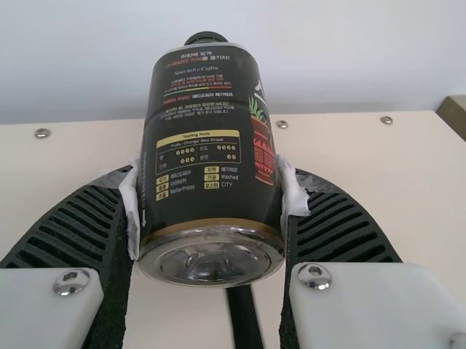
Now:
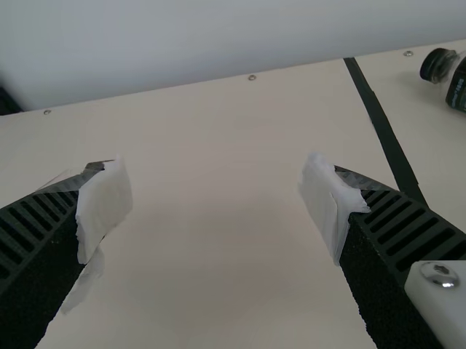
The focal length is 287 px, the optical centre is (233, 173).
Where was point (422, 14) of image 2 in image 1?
[307, 67]
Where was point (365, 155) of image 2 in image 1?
out of view
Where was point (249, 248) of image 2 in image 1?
out of view
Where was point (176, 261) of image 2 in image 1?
out of view
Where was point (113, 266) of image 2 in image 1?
out of view
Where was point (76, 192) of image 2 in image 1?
on the gripper
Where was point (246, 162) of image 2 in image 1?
out of view
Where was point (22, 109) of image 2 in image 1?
out of view
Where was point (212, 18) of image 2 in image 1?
out of view
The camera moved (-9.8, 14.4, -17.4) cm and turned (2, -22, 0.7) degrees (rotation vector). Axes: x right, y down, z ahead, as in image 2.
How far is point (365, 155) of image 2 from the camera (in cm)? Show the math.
In image 1: out of view, so can't triangulate
Depth: about 32.8 cm
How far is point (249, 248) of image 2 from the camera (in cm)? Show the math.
In image 1: out of view, so can't triangulate
Depth: about 27.9 cm
